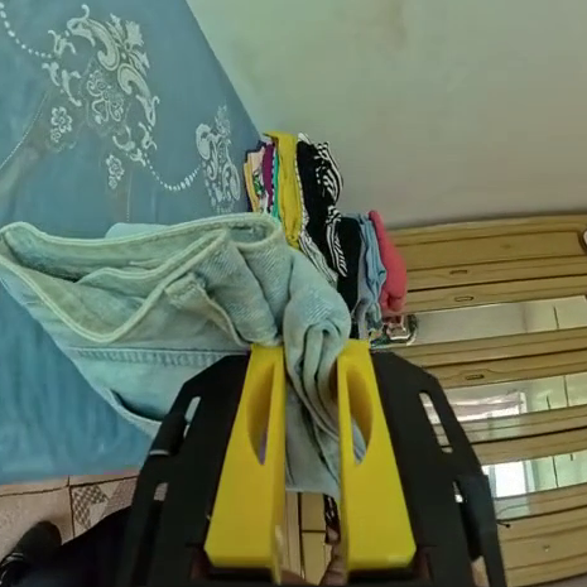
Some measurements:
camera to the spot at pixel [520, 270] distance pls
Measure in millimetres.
~1682 mm.
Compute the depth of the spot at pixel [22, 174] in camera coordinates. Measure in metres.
~0.344 m.
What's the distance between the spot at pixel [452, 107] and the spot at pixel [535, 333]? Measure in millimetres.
~1197 mm.
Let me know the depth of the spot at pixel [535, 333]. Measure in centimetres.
~158.6 cm.
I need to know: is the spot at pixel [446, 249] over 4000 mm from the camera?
No.
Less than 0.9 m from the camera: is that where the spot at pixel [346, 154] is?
No.
